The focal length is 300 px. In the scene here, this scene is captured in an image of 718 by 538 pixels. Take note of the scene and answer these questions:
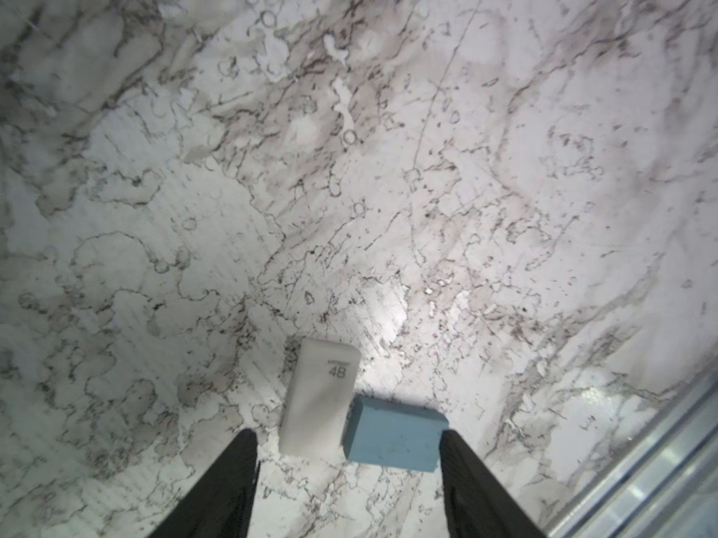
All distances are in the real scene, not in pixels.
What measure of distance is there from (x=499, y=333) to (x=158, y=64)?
0.173 metres

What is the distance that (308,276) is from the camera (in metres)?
0.120

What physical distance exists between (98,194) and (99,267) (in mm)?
23

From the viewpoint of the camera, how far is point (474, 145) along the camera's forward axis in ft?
0.445

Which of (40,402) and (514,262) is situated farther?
(514,262)

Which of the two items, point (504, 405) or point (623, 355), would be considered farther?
point (623, 355)

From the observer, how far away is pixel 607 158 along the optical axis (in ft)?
0.521

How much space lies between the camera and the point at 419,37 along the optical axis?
0.400 ft

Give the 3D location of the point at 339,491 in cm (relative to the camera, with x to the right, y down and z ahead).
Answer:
(-1.0, 9.5, 13.6)

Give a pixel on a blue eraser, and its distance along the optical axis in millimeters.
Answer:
(393, 434), 129 millimeters

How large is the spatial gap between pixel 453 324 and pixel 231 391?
101mm

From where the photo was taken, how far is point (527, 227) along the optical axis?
0.490ft

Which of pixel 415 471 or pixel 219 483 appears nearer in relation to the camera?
pixel 219 483

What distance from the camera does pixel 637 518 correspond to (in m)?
0.201

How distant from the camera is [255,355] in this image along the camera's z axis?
117 millimetres

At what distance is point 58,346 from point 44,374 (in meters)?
0.010

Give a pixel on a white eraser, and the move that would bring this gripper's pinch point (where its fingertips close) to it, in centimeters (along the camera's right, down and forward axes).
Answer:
(319,395), offset (-1.1, -0.6, 2.2)

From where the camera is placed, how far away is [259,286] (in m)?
0.115

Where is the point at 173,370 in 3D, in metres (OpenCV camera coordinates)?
(-0.070, 0.036, 0.108)
